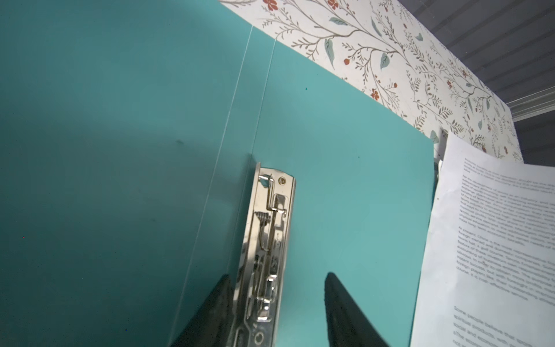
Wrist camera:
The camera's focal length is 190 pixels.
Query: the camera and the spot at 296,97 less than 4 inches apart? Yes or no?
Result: no
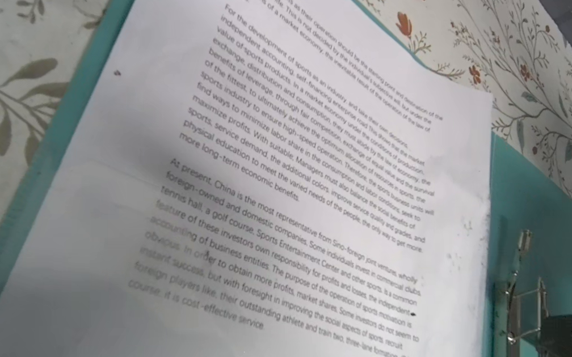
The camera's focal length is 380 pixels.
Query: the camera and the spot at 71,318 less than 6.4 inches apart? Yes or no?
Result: yes
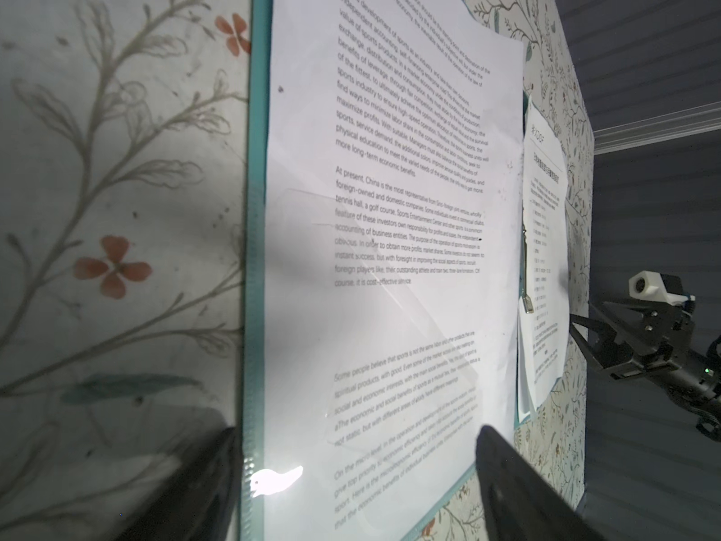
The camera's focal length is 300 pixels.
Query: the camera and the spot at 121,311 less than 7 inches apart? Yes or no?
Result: yes
